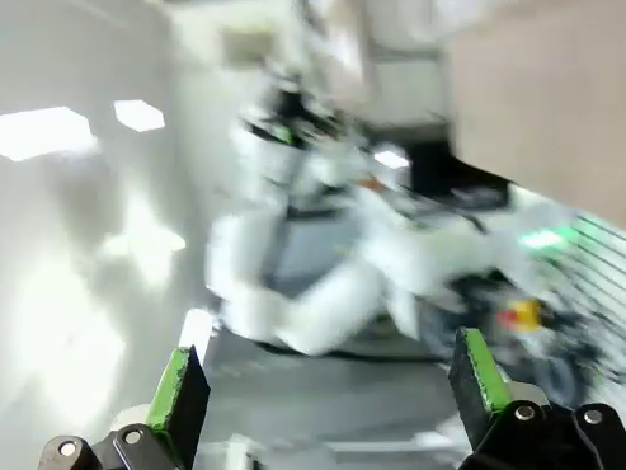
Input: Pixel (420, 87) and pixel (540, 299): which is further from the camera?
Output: Pixel (420, 87)
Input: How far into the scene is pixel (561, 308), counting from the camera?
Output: Roughly 35.5 inches
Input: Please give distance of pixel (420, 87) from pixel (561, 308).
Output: Roughly 80.2 inches
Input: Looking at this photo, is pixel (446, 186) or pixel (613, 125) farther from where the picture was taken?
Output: Pixel (446, 186)
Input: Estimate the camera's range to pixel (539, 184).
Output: Roughly 28.2 inches
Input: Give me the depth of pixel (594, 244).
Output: Roughly 30.6 inches
